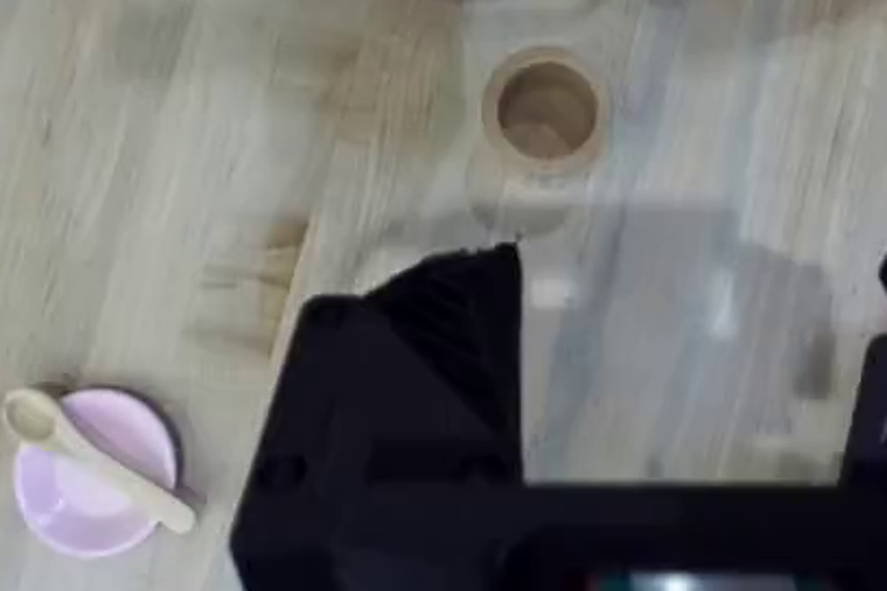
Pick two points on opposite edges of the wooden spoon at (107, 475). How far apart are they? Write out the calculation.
Real size ≈ 10.7 cm
Endpoints: (6, 394), (180, 533)
Size in the image = √((180 - 6)² + (533 - 394)²) = 223 px
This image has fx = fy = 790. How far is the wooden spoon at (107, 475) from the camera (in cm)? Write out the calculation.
Depth = focal length × real size / size in the image = 790 × 10.7 / 223 = 37.9 cm
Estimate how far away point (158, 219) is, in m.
0.404
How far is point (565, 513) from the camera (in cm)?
8.8
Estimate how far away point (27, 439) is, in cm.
37.8
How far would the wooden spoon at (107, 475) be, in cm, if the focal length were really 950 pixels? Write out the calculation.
Depth = focal length × real size / size in the image = 950 × 10.7 / 223 = 45.6 cm
